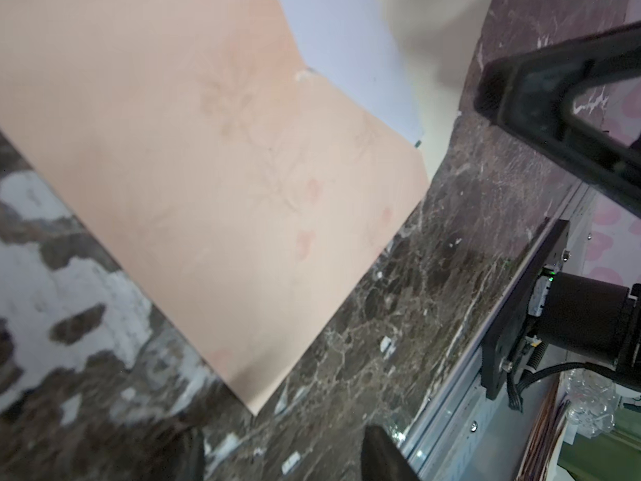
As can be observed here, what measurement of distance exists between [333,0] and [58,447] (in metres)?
0.120

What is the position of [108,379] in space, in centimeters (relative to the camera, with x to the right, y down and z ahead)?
(-4.7, 2.9, 7.1)

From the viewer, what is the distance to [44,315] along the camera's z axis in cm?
6.0

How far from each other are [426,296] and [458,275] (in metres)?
0.040

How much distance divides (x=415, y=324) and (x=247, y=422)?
4.23 inches

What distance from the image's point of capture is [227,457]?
104 mm

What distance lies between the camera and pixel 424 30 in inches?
5.20

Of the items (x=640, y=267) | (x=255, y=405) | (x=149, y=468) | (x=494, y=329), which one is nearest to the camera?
(x=149, y=468)

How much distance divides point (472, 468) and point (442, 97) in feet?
1.074

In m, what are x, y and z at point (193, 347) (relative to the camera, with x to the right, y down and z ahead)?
(-0.033, 0.026, 0.086)

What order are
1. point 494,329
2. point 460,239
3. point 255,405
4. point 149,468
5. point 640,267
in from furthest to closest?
point 640,267 → point 494,329 → point 460,239 → point 255,405 → point 149,468

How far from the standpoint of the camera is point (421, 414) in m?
0.221

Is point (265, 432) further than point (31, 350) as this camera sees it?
Yes

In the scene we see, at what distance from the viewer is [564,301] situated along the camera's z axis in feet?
1.044

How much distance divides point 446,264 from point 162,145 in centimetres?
16.8

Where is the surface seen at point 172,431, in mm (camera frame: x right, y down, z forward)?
(-39, 47, 86)

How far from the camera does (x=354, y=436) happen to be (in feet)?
0.533

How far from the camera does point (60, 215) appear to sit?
2.29 inches

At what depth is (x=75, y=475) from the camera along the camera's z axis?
69 mm

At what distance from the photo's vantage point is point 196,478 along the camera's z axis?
0.273ft

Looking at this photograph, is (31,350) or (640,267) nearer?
(31,350)

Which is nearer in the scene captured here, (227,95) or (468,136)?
(227,95)
